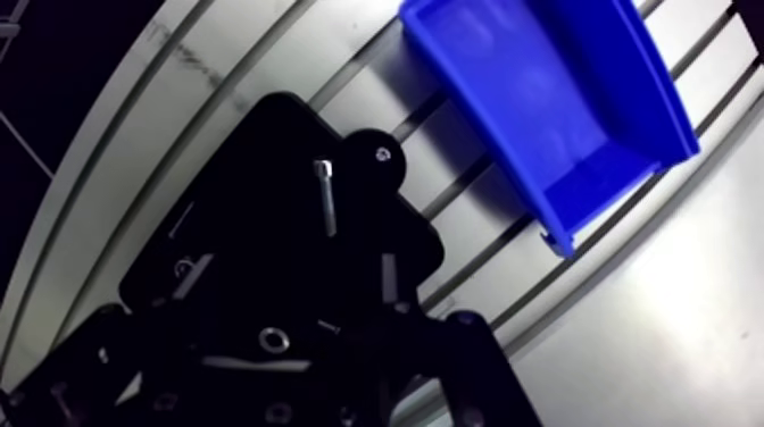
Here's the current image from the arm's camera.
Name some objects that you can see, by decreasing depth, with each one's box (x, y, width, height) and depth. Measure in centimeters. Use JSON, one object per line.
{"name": "metal bolt", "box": [258, 327, 32, 27], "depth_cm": 30.4}
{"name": "metal bolt", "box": [314, 159, 23, 78], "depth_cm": 25.3}
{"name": "blue plastic bin", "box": [400, 0, 299, 257], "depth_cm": 25.3}

